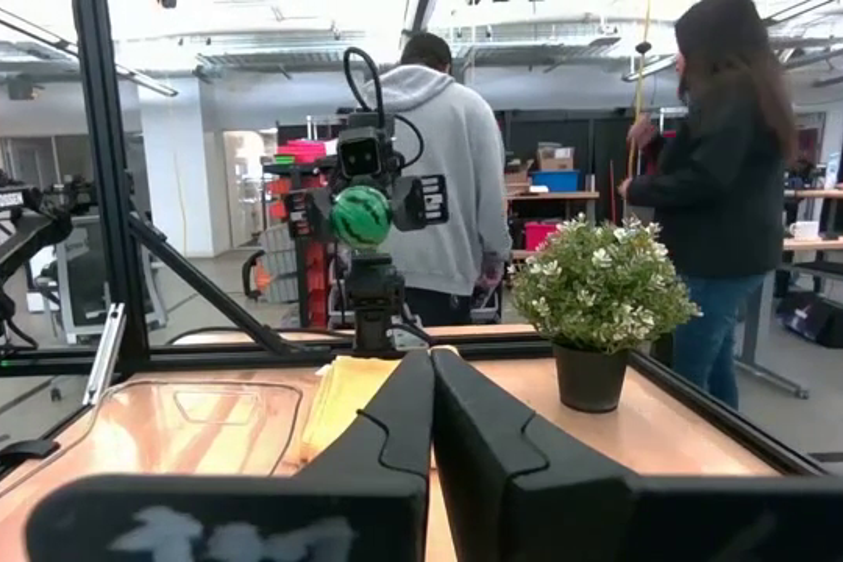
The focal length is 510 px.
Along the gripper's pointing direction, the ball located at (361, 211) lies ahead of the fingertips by 373 mm.
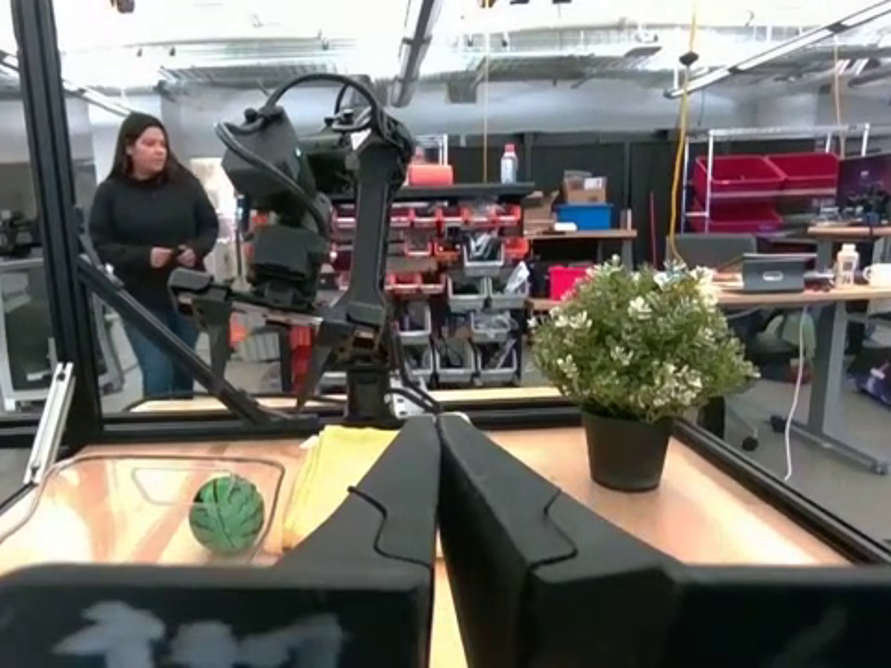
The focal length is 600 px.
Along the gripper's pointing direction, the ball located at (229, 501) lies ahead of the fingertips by 303 mm.
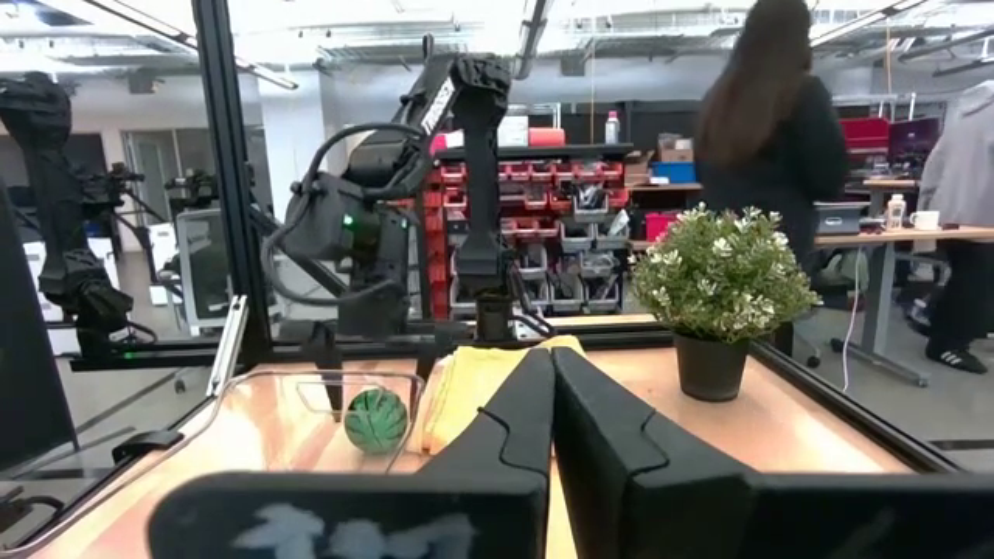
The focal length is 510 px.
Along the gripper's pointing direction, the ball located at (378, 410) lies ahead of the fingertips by 310 mm.
